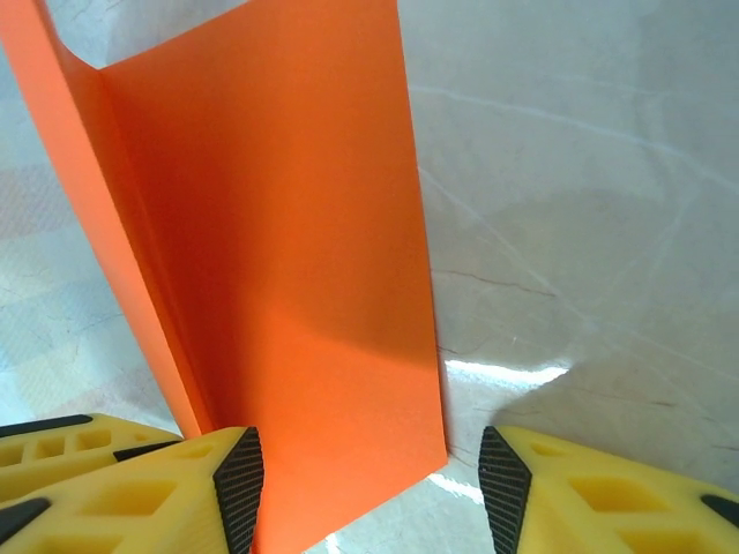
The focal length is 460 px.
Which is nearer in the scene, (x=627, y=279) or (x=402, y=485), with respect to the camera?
(x=627, y=279)

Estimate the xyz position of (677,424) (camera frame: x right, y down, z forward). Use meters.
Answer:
(0.049, 0.023, 0.070)

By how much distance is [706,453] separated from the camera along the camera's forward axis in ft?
0.227

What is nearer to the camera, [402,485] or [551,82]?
[551,82]

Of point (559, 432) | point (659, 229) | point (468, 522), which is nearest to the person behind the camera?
point (659, 229)

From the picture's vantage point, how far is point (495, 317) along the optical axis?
0.083 metres

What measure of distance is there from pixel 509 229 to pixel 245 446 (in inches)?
2.39

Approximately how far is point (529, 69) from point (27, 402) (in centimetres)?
40.5

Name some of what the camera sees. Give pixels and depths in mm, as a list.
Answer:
- paper (278, 254): 107 mm

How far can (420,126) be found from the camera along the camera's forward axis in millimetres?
78

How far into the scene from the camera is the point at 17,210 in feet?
0.684

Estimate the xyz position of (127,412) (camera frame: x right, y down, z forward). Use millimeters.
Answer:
(-112, 64, 214)

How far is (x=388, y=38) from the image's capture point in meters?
0.076

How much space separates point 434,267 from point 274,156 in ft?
0.139

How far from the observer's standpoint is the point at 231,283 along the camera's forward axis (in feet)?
0.394

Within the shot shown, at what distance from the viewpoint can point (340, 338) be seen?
106 mm

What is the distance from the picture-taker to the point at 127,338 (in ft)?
0.605

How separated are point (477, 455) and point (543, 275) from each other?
0.044 metres
